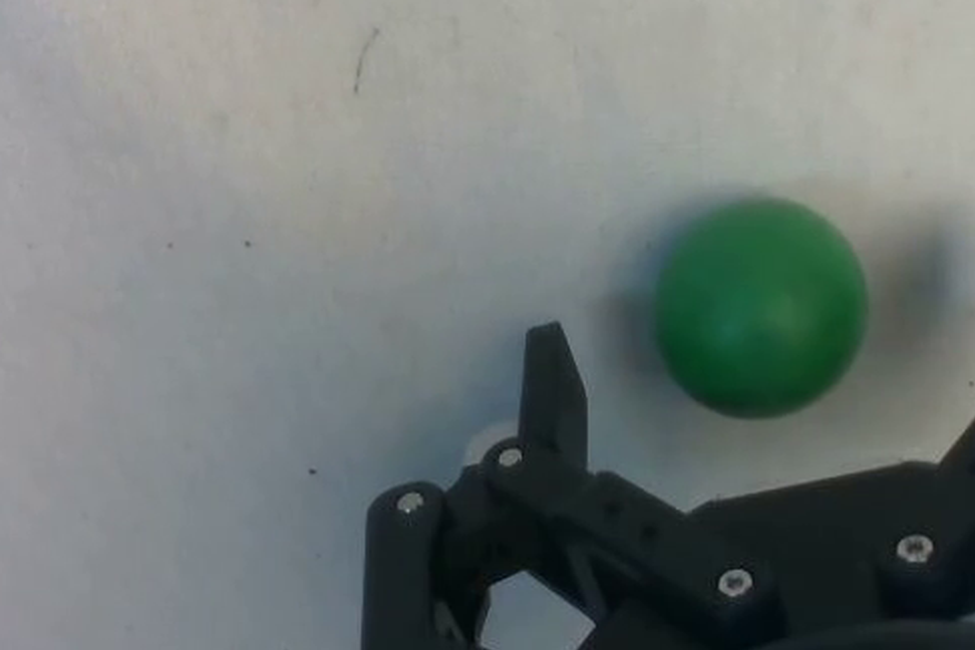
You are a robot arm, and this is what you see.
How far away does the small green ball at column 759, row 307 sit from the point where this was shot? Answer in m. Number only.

0.219

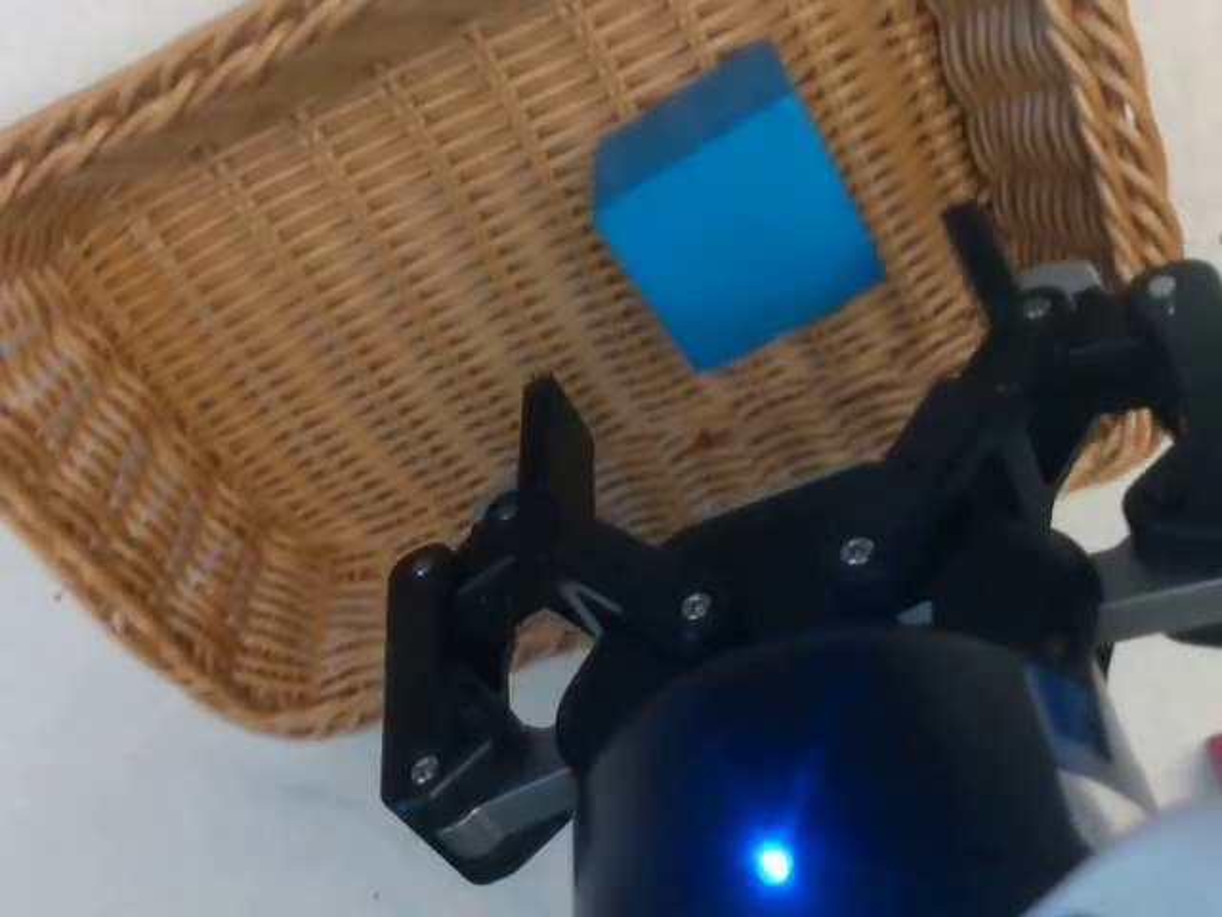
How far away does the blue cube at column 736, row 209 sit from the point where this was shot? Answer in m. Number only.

0.252

